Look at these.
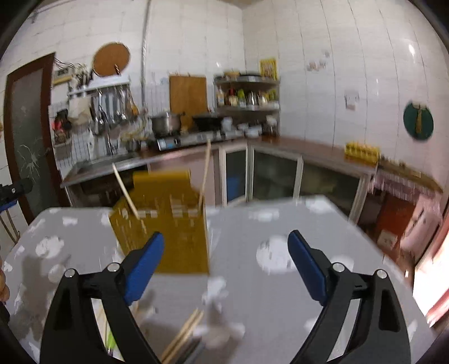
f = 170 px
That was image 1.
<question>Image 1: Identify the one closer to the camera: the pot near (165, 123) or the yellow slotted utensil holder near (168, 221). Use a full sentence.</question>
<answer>In the depth comparison of the pot near (165, 123) and the yellow slotted utensil holder near (168, 221), the closer one is the yellow slotted utensil holder.</answer>
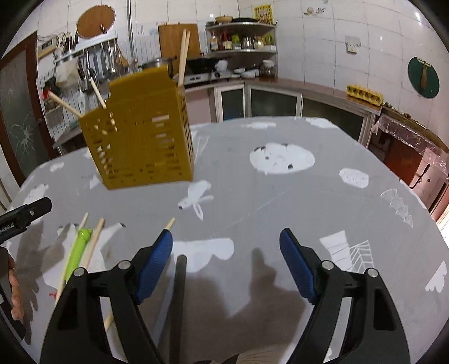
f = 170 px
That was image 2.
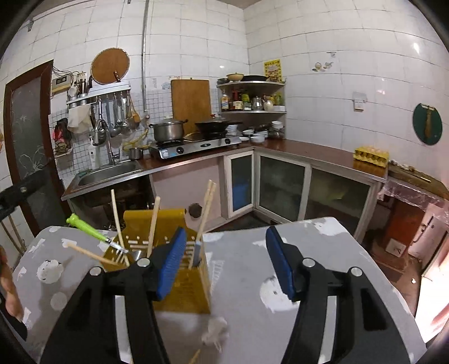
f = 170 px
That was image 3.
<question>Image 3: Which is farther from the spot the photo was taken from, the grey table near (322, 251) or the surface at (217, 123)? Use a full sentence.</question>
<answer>Between the surface at (217, 123) and the grey table near (322, 251), the one that lies farther from the camera is the surface at (217, 123).</answer>
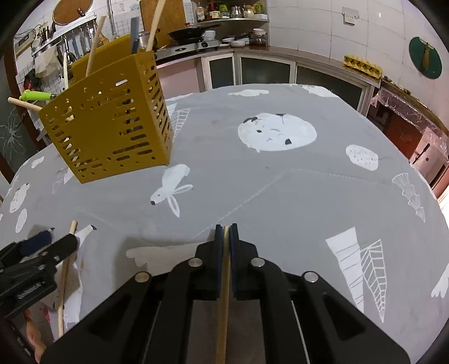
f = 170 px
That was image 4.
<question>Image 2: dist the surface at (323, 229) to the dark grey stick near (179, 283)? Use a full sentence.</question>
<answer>The direct distance between the surface at (323, 229) and the dark grey stick near (179, 283) works out to 15cm.</answer>
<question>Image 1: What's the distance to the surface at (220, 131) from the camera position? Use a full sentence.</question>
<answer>The surface at (220, 131) has a depth from the camera of 144cm.</answer>
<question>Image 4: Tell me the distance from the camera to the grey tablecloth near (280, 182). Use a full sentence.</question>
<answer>The scene depth at the grey tablecloth near (280, 182) is 16cm.</answer>
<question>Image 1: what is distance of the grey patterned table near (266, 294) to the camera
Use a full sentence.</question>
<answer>The image puts the grey patterned table near (266, 294) at a depth of 23cm.</answer>
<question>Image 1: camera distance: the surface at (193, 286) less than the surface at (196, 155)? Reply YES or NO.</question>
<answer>YES.</answer>
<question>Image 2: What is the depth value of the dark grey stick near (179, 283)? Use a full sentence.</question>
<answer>Relative to the camera, the dark grey stick near (179, 283) sits at a depth of 13cm.</answer>
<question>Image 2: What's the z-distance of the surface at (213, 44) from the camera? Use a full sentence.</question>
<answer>The z-distance from the camera to the surface at (213, 44) is 141cm.</answer>
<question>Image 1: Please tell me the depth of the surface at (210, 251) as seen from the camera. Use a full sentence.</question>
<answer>Relative to the camera, the surface at (210, 251) sits at a depth of 33cm.</answer>
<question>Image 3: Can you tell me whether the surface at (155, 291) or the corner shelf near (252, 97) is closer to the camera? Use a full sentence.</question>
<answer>Of the surface at (155, 291) and the corner shelf near (252, 97), nearest the camera position is the surface at (155, 291).</answer>
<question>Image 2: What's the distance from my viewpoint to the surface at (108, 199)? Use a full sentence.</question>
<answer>Measured from the camera, the surface at (108, 199) is 22cm away.</answer>
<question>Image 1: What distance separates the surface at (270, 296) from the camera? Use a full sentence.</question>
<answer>Relative to the camera, the surface at (270, 296) sits at a depth of 23cm.</answer>
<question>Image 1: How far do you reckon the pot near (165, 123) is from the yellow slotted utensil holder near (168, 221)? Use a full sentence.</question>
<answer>distance from the pot near (165, 123) to the yellow slotted utensil holder near (168, 221) is roughly 117cm</answer>
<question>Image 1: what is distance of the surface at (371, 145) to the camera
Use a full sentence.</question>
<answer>Along the camera's viewing axis, the surface at (371, 145) is 111cm out.</answer>
